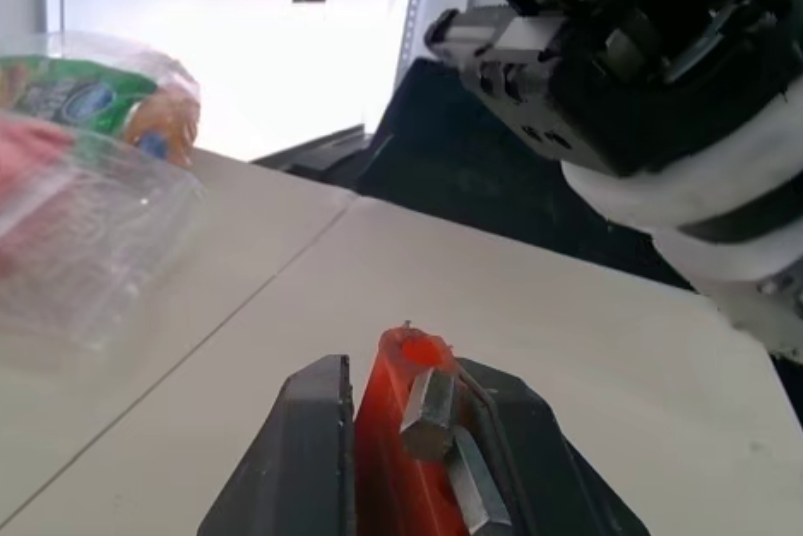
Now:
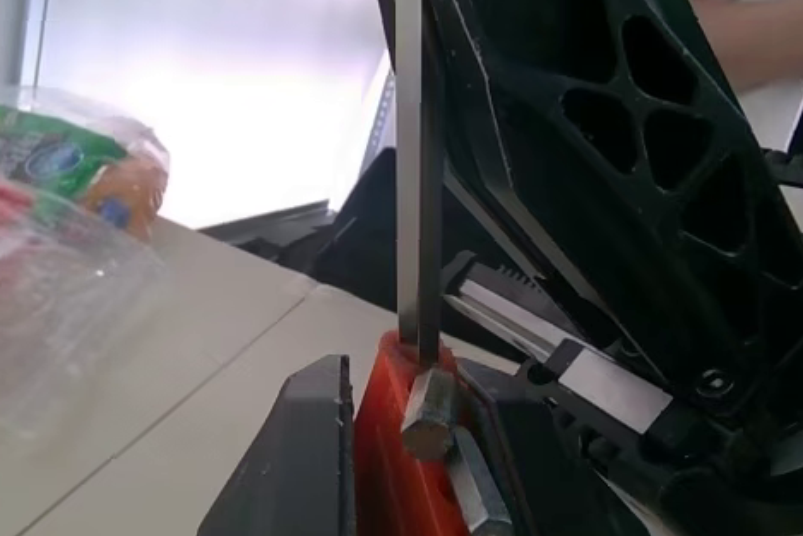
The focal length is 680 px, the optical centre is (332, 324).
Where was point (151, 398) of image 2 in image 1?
[206, 310]
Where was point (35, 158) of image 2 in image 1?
[71, 102]
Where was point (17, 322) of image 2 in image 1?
[75, 251]
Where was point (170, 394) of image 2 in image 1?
[223, 306]
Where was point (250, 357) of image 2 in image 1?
[296, 267]
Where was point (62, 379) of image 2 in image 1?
[122, 299]
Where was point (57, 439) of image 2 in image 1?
[124, 351]
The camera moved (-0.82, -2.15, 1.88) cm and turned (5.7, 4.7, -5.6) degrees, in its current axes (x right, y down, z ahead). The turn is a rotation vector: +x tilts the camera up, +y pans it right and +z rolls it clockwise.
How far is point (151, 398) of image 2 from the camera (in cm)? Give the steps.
In image 1: (206, 310)
Lens distortion: small
With the camera's turn undone = (206, 310) rotated by (-5.7, -4.7, 5.6) degrees = (146, 363)
Parallax in y = 363 - 398 = -35 px
Pixels from centre = 363 - 324 = 39 px
Depth = (focal length * move down - pixels from centre * move ahead) / parallax = (680 * (-2.15) - 39 * 1.88) / (-35) = (-1462 - 73.32) / (-35) = -1535.32 / (-35) = 43.9 cm
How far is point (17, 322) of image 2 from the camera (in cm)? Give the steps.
In image 1: (75, 251)
Lens distortion: small
With the camera's turn undone = (75, 251) rotated by (-5.7, -4.7, 5.6) degrees = (17, 289)
Parallax in y = 289 - 322 = -33 px
Pixels from centre = 289 - 324 = -35 px
Depth = (focal length * move down - pixels from centre * move ahead) / parallax = (680 * (-2.15) - (-35) * 1.88) / (-33) = (-1462 - (-65.8)) / (-33) = -1396.2 / (-33) = 42.3 cm
